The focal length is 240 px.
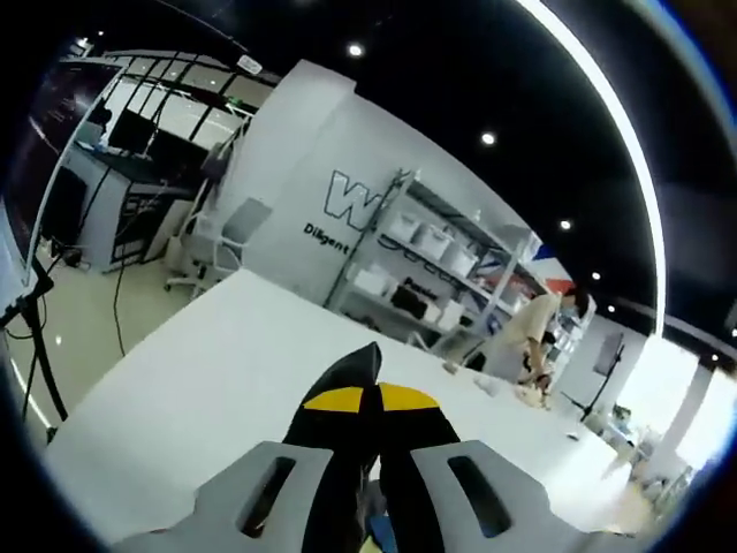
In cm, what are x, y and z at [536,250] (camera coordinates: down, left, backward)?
(-33.3, -214.2, -270.2)

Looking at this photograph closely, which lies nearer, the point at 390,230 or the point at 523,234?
the point at 390,230

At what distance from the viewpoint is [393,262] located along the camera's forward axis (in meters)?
2.784

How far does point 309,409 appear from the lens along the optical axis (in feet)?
0.264

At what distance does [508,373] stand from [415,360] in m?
0.945

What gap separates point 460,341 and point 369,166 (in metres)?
1.998

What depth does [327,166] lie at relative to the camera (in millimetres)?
2372

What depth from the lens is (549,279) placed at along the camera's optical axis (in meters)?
3.586

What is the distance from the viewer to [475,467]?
0.046 metres

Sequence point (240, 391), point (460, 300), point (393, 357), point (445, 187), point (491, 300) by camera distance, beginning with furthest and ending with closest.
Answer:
point (460, 300), point (445, 187), point (491, 300), point (393, 357), point (240, 391)

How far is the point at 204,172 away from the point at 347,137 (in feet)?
4.991

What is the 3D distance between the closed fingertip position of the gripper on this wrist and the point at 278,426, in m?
0.310

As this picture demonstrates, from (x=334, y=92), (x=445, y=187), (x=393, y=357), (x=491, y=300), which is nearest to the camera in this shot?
(x=393, y=357)

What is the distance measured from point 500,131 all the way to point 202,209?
10.548 ft

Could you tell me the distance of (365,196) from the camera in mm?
2542

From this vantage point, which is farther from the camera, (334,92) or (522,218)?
(522,218)

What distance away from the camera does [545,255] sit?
135.29 inches

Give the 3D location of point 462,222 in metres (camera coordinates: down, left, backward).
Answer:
(-0.582, -0.975, -2.527)

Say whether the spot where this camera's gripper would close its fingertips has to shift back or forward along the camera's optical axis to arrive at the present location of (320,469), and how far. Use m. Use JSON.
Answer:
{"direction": "back", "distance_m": 0.076}

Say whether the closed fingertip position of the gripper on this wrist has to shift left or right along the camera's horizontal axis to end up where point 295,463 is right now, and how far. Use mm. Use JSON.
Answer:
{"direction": "left", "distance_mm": 19}

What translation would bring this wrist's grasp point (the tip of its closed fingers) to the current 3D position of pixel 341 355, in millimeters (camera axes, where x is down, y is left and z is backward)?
(184, 93, -566)

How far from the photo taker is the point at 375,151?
8.051 feet

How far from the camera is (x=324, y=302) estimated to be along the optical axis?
8.785 ft

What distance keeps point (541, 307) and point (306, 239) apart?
2254mm

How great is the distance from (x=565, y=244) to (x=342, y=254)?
150.12 inches

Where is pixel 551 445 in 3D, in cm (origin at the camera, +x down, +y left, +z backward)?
(71.3, -74.6, -62.9)

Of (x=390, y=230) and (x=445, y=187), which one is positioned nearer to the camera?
(x=390, y=230)
